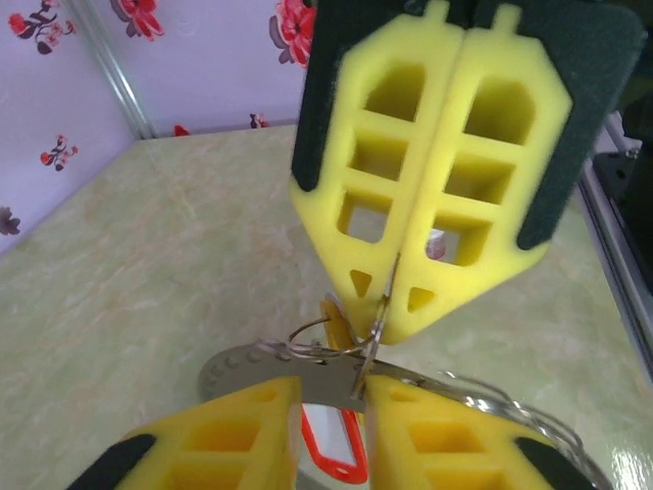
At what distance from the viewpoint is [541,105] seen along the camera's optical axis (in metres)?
0.066

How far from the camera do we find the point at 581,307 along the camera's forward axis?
11.87 inches

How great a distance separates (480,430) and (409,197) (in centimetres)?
4.2

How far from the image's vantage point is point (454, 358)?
29.2cm

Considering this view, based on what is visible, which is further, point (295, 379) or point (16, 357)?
point (16, 357)

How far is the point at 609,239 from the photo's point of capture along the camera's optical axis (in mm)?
344

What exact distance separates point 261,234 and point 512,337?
0.913 feet

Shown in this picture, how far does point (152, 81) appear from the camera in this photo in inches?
29.21

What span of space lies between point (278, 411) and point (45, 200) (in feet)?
2.312

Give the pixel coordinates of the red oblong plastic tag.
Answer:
[327,455]

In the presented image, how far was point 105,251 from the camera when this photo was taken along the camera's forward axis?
498 mm

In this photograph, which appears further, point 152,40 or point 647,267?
point 152,40

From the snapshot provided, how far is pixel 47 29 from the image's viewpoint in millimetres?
628

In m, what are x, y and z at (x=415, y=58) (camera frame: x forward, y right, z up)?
(0.069, 0.015, 0.032)

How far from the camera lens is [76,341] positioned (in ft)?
1.270

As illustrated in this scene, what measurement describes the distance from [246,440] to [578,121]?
80mm

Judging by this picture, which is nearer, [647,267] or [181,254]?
[647,267]

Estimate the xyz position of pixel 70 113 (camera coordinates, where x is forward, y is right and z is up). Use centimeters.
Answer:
(66.3, -42.7, 21.9)
